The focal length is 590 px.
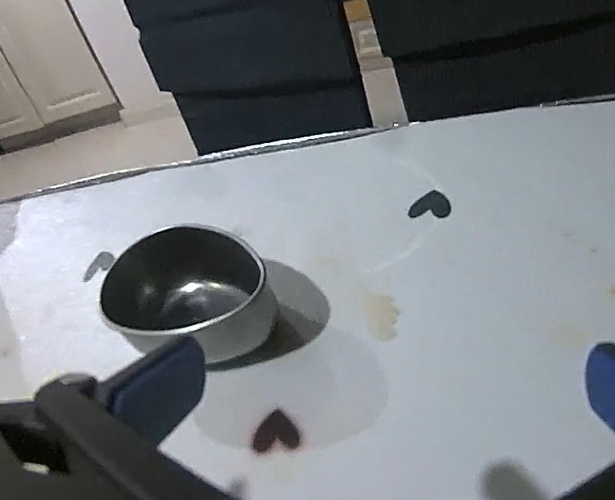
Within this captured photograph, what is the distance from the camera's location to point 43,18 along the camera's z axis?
1987 mm

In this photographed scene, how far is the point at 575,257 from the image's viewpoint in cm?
34.1

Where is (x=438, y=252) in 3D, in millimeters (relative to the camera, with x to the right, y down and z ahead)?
(86, 2, 382)

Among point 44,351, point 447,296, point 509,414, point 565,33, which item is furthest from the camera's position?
point 565,33

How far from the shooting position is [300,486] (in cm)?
30.4

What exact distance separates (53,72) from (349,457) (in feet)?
7.525

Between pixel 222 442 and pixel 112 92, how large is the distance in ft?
6.869

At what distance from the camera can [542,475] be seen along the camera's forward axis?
0.260 meters

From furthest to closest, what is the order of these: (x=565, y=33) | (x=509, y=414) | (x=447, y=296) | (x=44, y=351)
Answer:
(x=565, y=33)
(x=44, y=351)
(x=447, y=296)
(x=509, y=414)

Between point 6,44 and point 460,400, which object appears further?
point 6,44

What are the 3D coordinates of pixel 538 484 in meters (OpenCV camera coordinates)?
(0.109, 0.117, 0.258)

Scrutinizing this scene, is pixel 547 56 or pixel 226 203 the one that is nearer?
pixel 226 203

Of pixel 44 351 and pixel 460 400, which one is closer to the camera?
pixel 460 400

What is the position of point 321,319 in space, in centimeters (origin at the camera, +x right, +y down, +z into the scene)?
(0.9, 4.4, 38.0)

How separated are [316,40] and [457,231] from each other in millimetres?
487

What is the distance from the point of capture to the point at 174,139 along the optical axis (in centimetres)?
203.1

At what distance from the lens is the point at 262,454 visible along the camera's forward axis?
12.81 inches

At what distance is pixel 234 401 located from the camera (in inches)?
14.06

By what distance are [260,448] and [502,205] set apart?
0.738 ft

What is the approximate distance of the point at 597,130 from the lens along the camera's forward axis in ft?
1.310

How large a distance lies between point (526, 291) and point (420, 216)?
10.0 cm

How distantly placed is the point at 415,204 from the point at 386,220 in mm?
24

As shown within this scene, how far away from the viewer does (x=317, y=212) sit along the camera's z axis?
17.74 inches
